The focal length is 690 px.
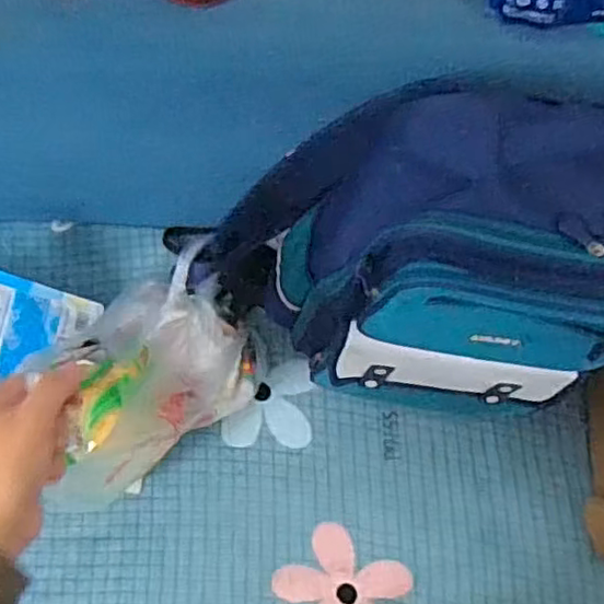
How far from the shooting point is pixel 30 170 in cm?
83.6

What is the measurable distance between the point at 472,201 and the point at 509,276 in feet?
0.241

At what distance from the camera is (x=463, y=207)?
0.551 meters

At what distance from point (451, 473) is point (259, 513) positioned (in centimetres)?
23.8

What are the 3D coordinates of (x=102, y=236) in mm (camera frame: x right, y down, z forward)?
(-264, -86, 883)

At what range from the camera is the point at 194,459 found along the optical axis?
2.772 feet

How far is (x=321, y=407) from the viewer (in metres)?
0.874

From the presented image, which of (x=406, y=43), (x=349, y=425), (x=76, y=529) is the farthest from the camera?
(x=349, y=425)

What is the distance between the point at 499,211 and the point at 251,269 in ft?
1.289

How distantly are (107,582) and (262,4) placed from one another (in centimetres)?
66.5

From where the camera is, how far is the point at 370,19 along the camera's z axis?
2.303 ft

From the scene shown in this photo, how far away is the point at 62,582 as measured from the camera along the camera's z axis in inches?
30.83

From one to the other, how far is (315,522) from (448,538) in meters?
0.157

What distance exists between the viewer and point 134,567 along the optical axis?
80.1 cm

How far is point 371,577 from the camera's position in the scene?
83.5 centimetres

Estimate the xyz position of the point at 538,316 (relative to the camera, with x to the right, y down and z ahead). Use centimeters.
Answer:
(19.8, 1.2, 62.1)

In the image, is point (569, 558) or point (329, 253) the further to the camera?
point (569, 558)

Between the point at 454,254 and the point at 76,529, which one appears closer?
the point at 454,254

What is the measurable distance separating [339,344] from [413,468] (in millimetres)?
242

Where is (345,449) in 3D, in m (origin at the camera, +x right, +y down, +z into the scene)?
(0.050, 0.181, 0.870)

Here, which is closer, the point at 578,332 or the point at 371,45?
the point at 578,332

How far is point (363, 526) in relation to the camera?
2.807 feet

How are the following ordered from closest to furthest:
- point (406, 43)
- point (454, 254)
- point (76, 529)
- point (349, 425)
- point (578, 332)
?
point (454, 254), point (578, 332), point (406, 43), point (76, 529), point (349, 425)
